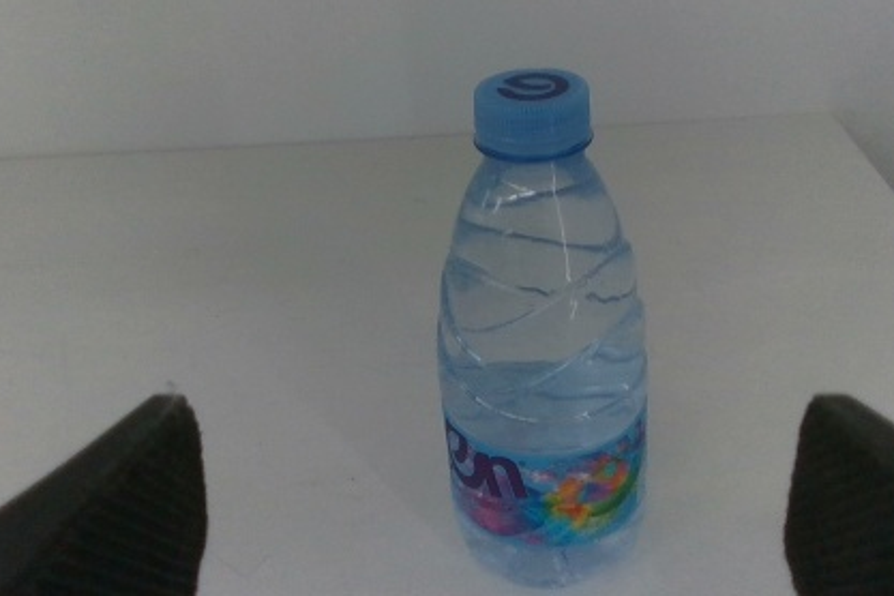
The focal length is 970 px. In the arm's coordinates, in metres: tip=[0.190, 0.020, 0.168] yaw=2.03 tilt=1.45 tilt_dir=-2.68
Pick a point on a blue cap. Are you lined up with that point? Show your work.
Blue cap: pixel (534, 99)
Where the gripper would land if lowered straight down: below the picture
Error right in the picture ≈ 0.015 m
Error up in the picture ≈ 0.142 m
Picture right, in the arm's axes = (cos(yaw), sin(yaw)) = (cos(2.03), sin(2.03)) = (-0.443, 0.896)
Picture up, in the arm's axes = (-sin(yaw), cos(yaw)) = (-0.896, -0.443)
Move = error right × picture right + error up × picture up = 0.015 × (-0.443, 0.896) + 0.142 × (-0.896, -0.443) = (-0.134, -0.049) m
Target = tip + move = (0.190, 0.020) + (-0.134, -0.049) = (0.056, -0.029) m
Distance to move = √((-0.134)² + (-0.049)²) = 0.143 m
Lined up (within 0.02 m)? 0.143 ≥ 0.02, so no
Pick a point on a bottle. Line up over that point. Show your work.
Bottle: pixel (543, 318)
Where the gripper would land if lowered straight down: below the picture
Error right in the picture ≈ 0.016 m
Error up in the picture ≈ 0.132 m
Picture right, in the arm's axes = (cos(yaw), sin(yaw)) = (cos(2.03), sin(2.03)) = (-0.443, 0.896)
Picture up, in the arm's axes = (-sin(yaw), cos(yaw)) = (-0.896, -0.443)
Move = error right × picture right + error up × picture up = 0.016 × (-0.443, 0.896) + 0.132 × (-0.896, -0.443) = (-0.125, -0.044) m
Target = tip + move = (0.190, 0.020) + (-0.125, -0.044) = (0.065, -0.024) m
Distance to move = √((-0.125)² + (-0.044)²) = 0.133 m
Lined up already (within 0.02 m)? 0.133 ≥ 0.02, so no
